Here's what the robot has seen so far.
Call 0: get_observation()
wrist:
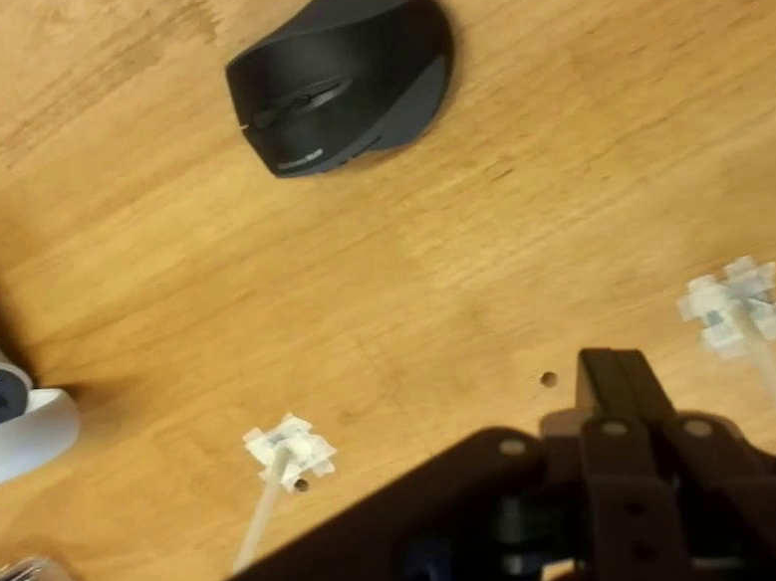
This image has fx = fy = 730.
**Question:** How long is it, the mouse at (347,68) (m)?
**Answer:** About 0.104 m.

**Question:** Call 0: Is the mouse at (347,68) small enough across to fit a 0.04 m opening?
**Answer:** No.

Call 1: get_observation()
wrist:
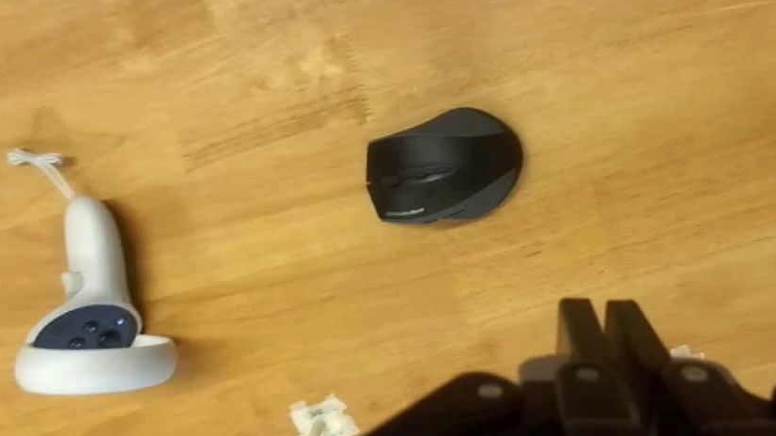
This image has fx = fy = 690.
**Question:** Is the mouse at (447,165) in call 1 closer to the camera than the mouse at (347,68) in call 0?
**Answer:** No.

